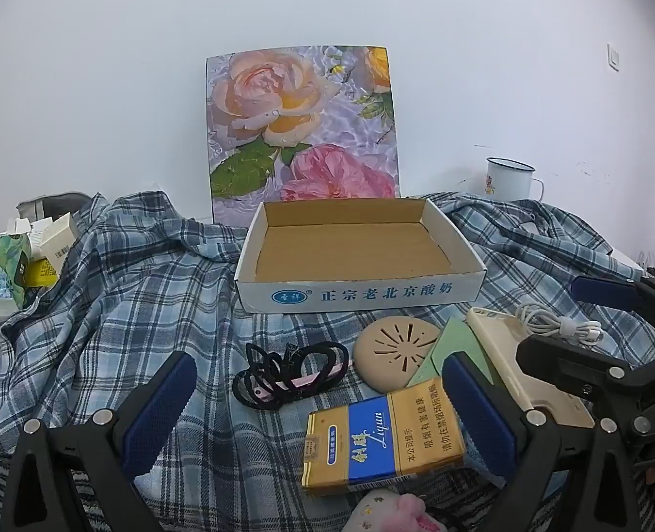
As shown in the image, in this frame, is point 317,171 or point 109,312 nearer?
point 109,312

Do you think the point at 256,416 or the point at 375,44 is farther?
the point at 375,44

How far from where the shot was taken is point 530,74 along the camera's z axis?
19.27 inches

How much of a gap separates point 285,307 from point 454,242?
0.210 metres

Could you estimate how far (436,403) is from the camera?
0.140m

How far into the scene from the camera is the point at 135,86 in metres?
0.370

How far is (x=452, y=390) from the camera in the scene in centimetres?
9.9

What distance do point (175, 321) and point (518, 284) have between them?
0.376 meters

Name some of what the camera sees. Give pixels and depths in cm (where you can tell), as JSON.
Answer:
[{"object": "white cable", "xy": [558, 323]}, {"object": "plaid shirt", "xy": [103, 304], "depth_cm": 26.1}, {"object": "floral board", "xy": [301, 125], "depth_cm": 41.5}, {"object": "empty cardboard box", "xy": [359, 294], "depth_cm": 26.3}, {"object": "beige perforated disc", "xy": [393, 348], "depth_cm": 21.8}, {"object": "gold-and-blue cigarette pack", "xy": [384, 440], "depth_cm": 13.4}]

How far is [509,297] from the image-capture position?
11.07 inches

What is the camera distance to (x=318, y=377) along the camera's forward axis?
20.4cm

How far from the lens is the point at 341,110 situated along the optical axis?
0.416 metres

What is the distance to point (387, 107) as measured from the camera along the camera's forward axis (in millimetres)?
421

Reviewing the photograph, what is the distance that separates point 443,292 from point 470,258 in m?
0.056

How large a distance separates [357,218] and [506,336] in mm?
263

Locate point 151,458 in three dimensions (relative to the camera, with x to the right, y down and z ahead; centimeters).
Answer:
(-5.0, 5.6, 6.2)

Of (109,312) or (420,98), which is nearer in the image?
(109,312)

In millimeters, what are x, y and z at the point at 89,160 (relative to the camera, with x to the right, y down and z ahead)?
(-450, -203, 404)
